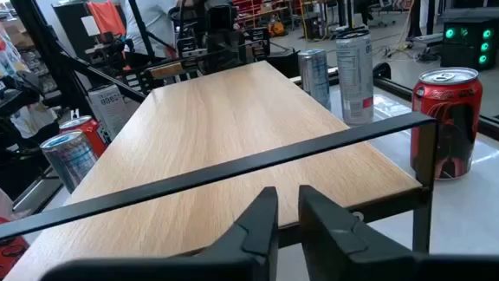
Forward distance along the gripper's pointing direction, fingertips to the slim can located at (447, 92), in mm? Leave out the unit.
203
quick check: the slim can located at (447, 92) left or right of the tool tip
right
